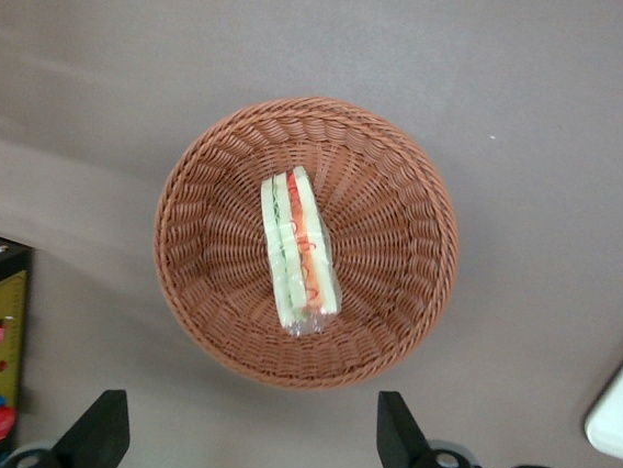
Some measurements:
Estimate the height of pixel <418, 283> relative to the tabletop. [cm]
approximately 3.2 cm
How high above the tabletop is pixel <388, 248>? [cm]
approximately 1.5 cm
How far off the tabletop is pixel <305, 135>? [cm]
approximately 2.0 cm
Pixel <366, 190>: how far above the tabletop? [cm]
approximately 1.5 cm
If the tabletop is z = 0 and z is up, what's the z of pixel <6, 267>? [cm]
approximately 4.6 cm
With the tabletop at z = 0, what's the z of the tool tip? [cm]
approximately 30.6 cm
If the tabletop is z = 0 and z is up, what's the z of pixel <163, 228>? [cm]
approximately 5.5 cm
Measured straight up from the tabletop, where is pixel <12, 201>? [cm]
approximately 0.0 cm
